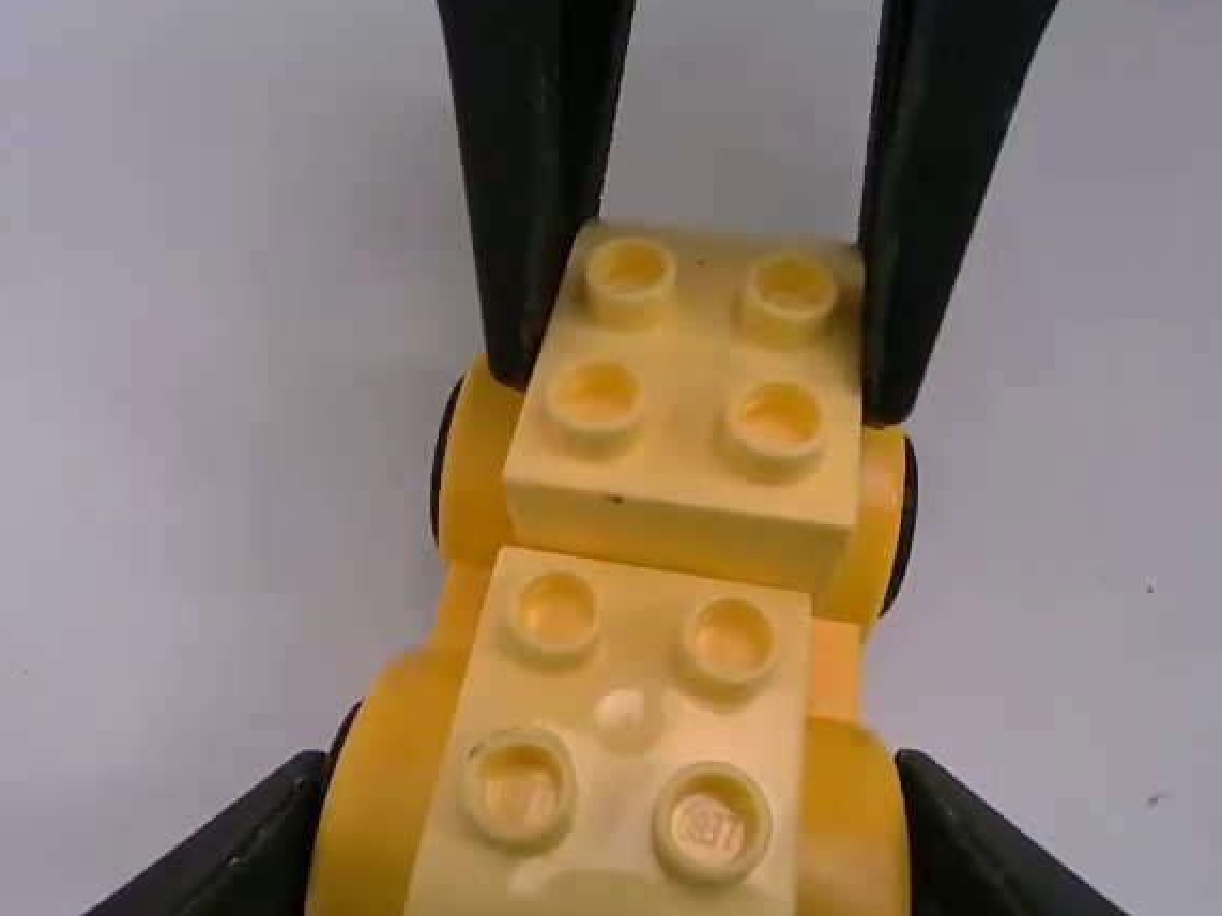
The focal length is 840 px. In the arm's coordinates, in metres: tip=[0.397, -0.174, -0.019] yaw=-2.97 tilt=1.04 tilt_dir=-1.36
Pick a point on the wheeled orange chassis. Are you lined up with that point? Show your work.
Wheeled orange chassis: pixel (394, 855)
Where the gripper would land if lowered vertically: (598, 801)
Error right in the picture ≈ -0.017 m
Error up in the picture ≈ -0.009 m
Picture right, in the arm's axes = (cos(yaw), sin(yaw)) = (cos(-2.97), sin(-2.97)) = (-0.985, -0.171)
Picture up, in the arm's axes = (-sin(yaw), cos(yaw)) = (0.171, -0.985)
Move = error right · picture right + error up · picture up = -0.017 · (-0.985, -0.171) + (-0.009) · (0.171, -0.985) = (0.015, 0.012) m
Goal = tip + move = (0.397, -0.174) + (0.015, 0.012) = (0.412, -0.162) m
Length of the move = √(0.015² + 0.012²) = 0.019 m
Lined up (within 0.02 m)? 0.019 < 0.02, so yes
